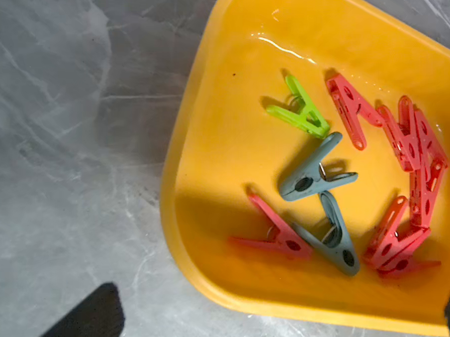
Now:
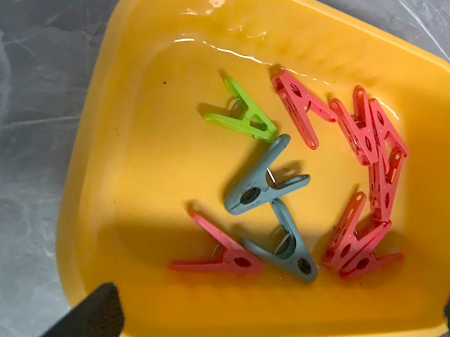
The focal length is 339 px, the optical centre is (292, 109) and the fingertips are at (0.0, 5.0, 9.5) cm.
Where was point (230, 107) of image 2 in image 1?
[289, 103]
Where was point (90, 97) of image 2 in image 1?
[191, 80]
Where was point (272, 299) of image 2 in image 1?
[318, 282]
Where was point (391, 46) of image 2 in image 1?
[443, 58]
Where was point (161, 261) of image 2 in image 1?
[221, 234]
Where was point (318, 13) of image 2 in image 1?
[381, 21]
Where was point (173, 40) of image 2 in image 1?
[246, 37]
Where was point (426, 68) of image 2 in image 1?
out of view
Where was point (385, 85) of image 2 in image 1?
[430, 97]
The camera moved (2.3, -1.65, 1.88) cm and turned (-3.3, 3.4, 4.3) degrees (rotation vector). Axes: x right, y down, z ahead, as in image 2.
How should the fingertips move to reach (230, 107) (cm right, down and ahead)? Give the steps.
Match in image 1: (289, 103)
Lens distortion: small
Without the rotation = (289, 103) rotated by (3.3, -3.4, -4.3) degrees = (268, 84)
Shift in x = 268 - 230 = 38 px
Pixels from centre = 268 - 292 = -24 px
Depth = (focal length * move right - pixels from centre * move ahead) / shift = (339 * 2.3 - (-24) * 1.88) / 38 = (779.7 - (-45.12)) / 38 = 824.82 / 38 = 21.7 cm
Right of the camera = (x - centre x) * depth / focal length = (230 - 292) * 21.7 / 339 = -4.0 cm
Down from the camera = (y - centre y) * depth / focal length = (107 - 109) * 21.7 / 339 = -0.1 cm
Offset = (right, down, depth) - fingertips = (-4.0, -0.1, 21.7) - (0.0, 5.0, 9.5) = (-4.0, -5.1, 12.2) cm
Between the fingers? no
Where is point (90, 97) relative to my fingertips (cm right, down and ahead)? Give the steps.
Match in image 1: (191, 80)
Lens distortion: small
Without the rotation = (191, 80) rotated by (3.3, -3.4, -4.3) degrees = (165, 68)
Shift in x = 165 - 90 = 75 px
Pixels from centre = 165 - 292 = -127 px
Depth = (focal length * move right - pixels from centre * move ahead) / shift = (339 * 2.3 - (-127) * 1.88) / 75 = (779.7 - (-238.76)) / 75 = 1018.46 / 75 = 13.6 cm
Right of the camera = (x - centre x) * depth / focal length = (90 - 292) * 13.6 / 339 = -8.1 cm
Down from the camera = (y - centre y) * depth / focal length = (97 - 109) * 13.6 / 339 = -0.5 cm
Offset = (right, down, depth) - fingertips = (-8.1, -0.5, 13.6) - (0.0, 5.0, 9.5) = (-8.1, -5.5, 4.1) cm
Between the fingers? no
